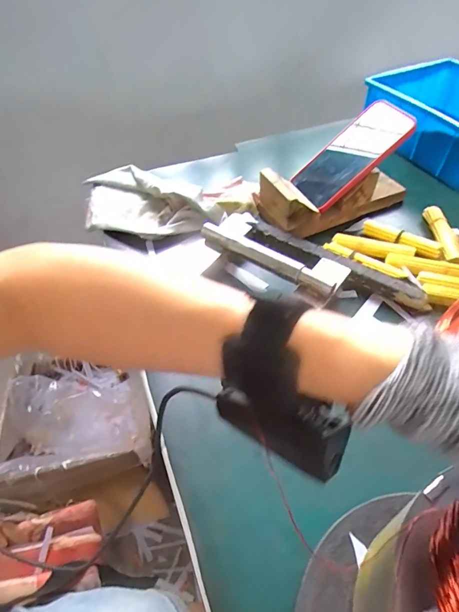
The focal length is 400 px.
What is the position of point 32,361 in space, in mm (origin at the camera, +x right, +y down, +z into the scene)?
(-466, 131, 942)

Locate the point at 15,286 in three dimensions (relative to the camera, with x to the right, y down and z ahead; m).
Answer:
(-0.113, -0.010, 0.210)

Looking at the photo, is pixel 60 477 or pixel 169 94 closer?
pixel 60 477

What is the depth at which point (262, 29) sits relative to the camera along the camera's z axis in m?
1.128

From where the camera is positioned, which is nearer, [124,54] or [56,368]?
[124,54]

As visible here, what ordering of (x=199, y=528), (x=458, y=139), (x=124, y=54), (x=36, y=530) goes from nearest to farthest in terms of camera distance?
(x=199, y=528) < (x=36, y=530) < (x=458, y=139) < (x=124, y=54)

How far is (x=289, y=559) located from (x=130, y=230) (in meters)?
0.440

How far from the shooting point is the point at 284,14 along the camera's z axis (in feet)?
3.786

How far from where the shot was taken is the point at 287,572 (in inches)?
11.71

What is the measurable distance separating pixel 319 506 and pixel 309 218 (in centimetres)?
34.4

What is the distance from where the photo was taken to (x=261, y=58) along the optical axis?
121.0 cm

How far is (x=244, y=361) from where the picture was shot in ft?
0.575

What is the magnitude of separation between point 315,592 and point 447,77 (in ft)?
2.833

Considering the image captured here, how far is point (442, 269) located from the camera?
0.474m

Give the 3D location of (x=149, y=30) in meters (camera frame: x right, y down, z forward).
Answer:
(-0.153, -0.525, 0.757)

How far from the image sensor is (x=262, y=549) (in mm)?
310

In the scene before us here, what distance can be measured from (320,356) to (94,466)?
60.7cm

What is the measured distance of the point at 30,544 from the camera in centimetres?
50.9

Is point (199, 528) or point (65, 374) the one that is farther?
point (65, 374)

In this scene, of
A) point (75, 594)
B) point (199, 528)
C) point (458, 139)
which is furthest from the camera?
point (458, 139)

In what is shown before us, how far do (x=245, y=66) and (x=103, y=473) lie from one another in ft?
3.799

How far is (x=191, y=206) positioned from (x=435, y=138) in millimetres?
390

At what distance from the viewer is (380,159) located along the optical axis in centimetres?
52.1
